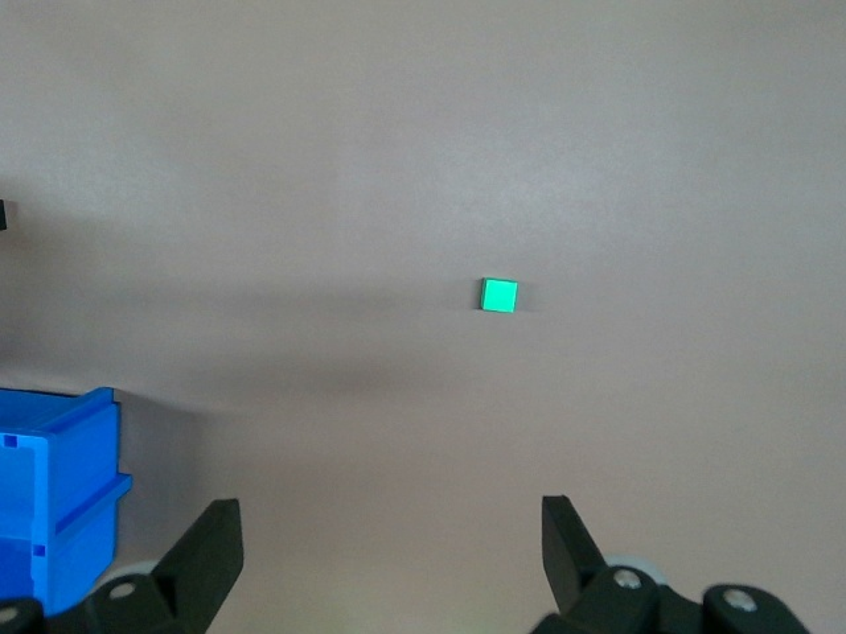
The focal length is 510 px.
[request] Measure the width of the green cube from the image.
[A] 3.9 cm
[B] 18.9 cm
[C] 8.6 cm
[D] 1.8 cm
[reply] [A]
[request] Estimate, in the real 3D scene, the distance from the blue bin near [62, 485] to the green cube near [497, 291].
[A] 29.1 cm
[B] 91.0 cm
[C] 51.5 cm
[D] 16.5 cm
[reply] [C]
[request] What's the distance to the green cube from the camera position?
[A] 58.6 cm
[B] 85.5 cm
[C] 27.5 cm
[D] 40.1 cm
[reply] [A]
